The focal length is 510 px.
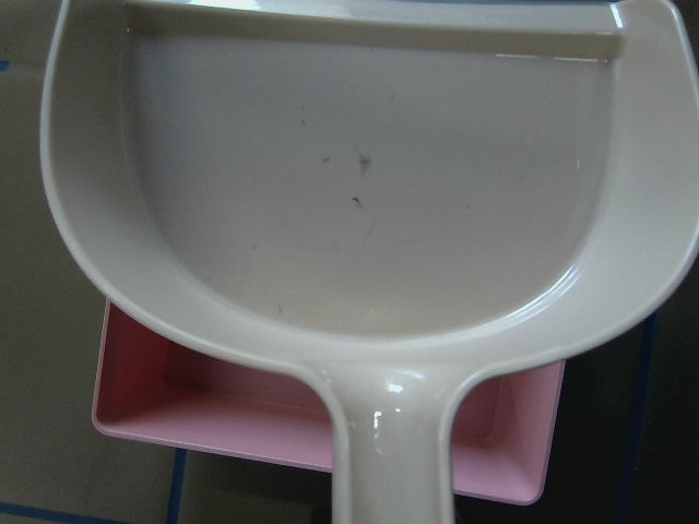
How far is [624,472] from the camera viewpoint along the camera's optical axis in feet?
1.486

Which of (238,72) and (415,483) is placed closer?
(415,483)

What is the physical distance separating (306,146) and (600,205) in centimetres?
12.1

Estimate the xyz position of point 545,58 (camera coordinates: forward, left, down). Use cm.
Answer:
(21.2, -8.2, -8.6)

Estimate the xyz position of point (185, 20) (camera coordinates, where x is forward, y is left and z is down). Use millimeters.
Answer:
(210, 68, -102)

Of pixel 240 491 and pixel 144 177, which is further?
pixel 240 491

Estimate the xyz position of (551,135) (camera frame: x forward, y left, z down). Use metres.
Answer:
(0.209, -0.083, -0.053)

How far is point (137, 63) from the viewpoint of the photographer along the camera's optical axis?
21.4cm

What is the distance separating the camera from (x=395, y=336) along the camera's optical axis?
191mm

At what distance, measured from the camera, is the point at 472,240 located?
202mm

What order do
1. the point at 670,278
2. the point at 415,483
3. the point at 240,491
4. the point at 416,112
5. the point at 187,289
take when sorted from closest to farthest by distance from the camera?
the point at 415,483, the point at 670,278, the point at 187,289, the point at 416,112, the point at 240,491

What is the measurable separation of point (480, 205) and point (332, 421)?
111mm

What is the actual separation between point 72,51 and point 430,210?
0.491 feet

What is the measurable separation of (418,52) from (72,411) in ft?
1.445

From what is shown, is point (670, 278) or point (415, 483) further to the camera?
point (670, 278)

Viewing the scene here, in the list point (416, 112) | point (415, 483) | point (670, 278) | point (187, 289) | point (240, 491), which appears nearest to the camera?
point (415, 483)

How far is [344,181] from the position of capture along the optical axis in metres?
0.206

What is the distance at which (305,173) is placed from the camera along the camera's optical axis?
20.7 centimetres

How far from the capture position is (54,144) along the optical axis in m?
0.180

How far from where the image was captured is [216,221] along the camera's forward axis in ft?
0.672

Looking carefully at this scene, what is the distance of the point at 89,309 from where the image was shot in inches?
18.24

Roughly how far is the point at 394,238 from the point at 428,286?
2.3 centimetres

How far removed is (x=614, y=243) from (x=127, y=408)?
1.161ft
